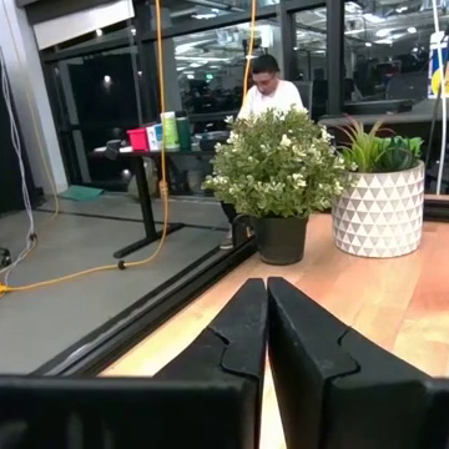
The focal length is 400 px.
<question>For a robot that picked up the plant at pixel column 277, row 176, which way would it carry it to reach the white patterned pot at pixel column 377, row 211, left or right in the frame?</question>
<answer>right</answer>
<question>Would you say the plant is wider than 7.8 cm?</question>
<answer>yep</answer>
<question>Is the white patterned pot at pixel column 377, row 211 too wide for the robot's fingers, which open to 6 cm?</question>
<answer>yep</answer>
